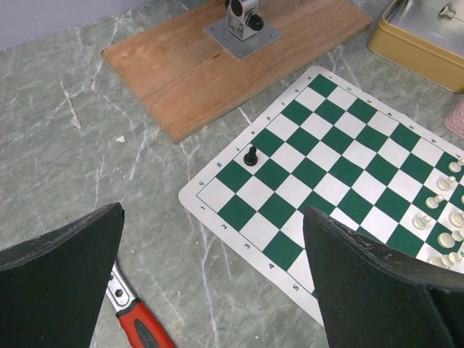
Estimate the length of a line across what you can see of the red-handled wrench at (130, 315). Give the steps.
Actual size ~ 3.1 cm
Endpoints: (120, 323), (144, 305)
Size in the image = sqrt((144 - 120)**2 + (323 - 305)**2) = 30 px
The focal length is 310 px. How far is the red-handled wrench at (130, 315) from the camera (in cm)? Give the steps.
Distance = focal length * actual size / size in the image = 310 * 3.1 / 30 = 32.0 cm
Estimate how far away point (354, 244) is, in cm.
9.5
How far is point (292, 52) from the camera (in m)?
0.526
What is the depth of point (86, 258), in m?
0.111
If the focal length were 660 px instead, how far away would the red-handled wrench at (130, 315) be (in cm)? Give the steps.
Distance = focal length * actual size / size in the image = 660 * 3.1 / 30 = 68.2 cm
